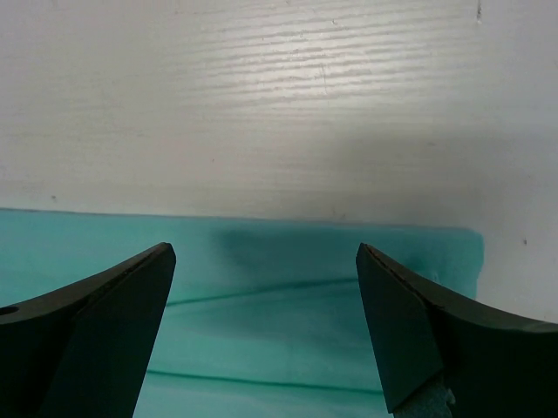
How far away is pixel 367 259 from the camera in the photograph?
0.14 m

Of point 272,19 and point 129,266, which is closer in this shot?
point 129,266

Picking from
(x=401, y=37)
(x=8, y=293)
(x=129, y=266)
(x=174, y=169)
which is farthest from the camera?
(x=8, y=293)

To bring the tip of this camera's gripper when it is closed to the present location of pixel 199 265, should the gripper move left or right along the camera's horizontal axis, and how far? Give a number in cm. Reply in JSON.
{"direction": "left", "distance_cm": 4.3}

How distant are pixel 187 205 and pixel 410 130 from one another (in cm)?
13.0

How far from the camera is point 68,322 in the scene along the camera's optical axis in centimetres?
7.6

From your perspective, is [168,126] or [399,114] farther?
[168,126]

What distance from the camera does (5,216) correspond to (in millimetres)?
233

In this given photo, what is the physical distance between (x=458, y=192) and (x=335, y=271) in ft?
0.25

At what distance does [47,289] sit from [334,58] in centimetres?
24.7

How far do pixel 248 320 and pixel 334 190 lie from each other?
99mm

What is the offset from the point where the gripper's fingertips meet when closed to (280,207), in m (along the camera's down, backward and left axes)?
(-0.020, -0.042, -0.007)

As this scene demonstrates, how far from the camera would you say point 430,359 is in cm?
7.9

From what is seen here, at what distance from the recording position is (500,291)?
0.18 m

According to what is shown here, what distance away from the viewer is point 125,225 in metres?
0.22

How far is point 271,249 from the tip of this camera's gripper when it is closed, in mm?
49

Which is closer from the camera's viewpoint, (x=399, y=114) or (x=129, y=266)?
(x=129, y=266)

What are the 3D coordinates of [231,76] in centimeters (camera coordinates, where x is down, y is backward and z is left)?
(-7.2, -17.8, 2.5)

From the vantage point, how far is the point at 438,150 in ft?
0.55

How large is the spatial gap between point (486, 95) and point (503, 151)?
0.091 feet

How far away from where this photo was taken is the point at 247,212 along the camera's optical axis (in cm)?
19.6

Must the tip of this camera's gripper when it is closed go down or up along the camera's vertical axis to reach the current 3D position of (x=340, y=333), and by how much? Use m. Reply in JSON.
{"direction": "down", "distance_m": 0.055}

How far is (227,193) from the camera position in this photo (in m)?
0.20

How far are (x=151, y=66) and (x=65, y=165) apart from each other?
87 mm

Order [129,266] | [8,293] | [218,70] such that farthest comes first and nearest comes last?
[8,293] > [218,70] > [129,266]

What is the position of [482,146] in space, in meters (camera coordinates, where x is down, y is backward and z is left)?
(-0.032, -0.162, -0.097)

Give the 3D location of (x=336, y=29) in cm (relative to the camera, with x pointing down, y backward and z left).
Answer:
(-8.8, -16.1, -2.7)
